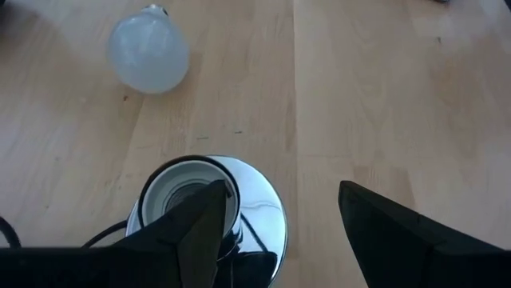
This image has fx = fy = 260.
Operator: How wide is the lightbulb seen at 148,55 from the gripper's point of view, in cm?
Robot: ~5.8 cm
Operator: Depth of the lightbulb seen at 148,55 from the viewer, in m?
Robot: ~0.193 m
